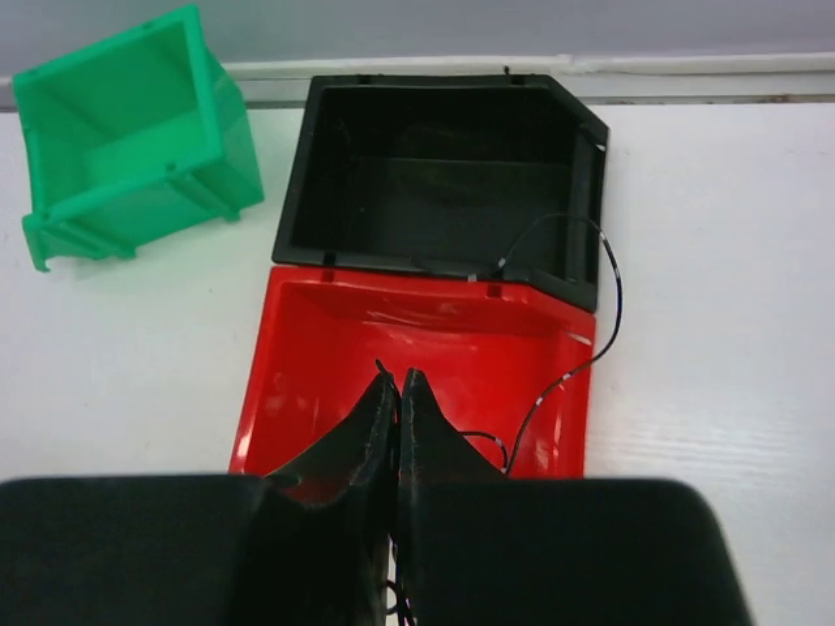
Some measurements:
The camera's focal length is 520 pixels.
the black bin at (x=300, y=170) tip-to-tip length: 179mm
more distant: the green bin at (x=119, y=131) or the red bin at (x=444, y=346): the green bin
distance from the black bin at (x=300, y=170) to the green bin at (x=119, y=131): 220mm
